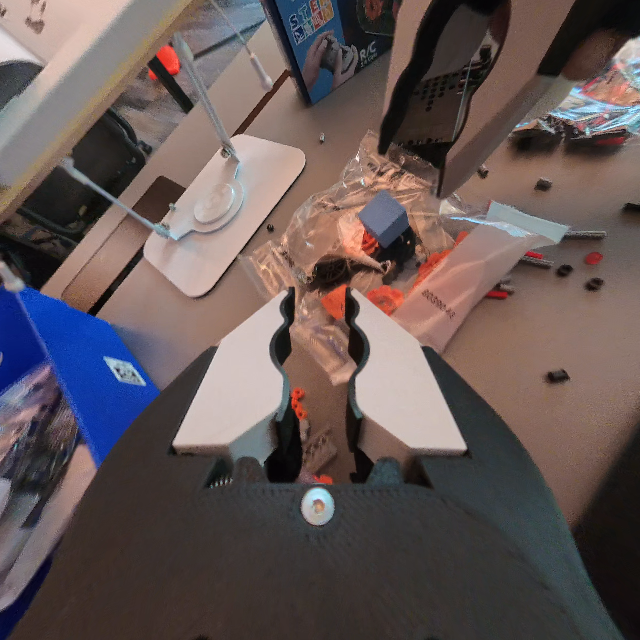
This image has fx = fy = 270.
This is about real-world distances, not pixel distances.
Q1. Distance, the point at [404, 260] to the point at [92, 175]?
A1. around 55.1 inches

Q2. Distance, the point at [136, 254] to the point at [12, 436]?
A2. around 11.2 inches

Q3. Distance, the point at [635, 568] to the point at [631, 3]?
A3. around 9.0 inches

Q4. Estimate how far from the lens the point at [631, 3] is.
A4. around 3.7 inches

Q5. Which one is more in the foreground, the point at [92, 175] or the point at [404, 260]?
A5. the point at [404, 260]

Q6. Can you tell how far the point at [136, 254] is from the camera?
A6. around 15.5 inches

